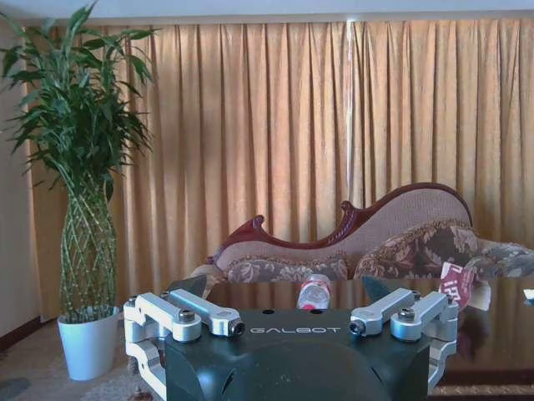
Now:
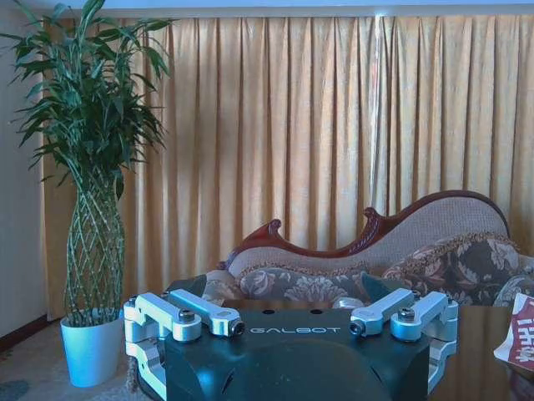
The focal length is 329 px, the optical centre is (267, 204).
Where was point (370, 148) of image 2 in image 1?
[346, 145]
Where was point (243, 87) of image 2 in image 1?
[224, 90]
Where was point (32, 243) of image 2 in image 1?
[23, 247]
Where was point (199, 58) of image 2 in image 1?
[181, 63]
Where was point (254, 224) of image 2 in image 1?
[240, 220]
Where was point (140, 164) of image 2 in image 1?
[128, 167]
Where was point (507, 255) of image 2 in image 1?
[467, 239]
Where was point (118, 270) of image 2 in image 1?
[111, 268]
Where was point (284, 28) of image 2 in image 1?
[262, 34]
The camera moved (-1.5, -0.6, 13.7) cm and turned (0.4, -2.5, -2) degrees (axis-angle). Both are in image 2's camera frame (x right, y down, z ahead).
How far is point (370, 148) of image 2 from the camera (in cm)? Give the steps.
Same point in image 1: (346, 145)
Lens distortion: small
Without the rotation = (346, 145) rotated by (-0.4, 2.5, 2) degrees = (363, 150)
Disparity in x = 363 - 370 = -7 px, too small to triangulate
Depth by eye ~ 242.1 cm
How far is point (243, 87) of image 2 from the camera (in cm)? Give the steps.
Same point in image 1: (224, 90)
Lens distortion: small
Without the rotation = (224, 90) rotated by (-0.4, 2.5, 2) degrees = (243, 92)
Disparity in y = 92 - 87 = 5 px, too small to triangulate
Depth by eye ~ 245.0 cm
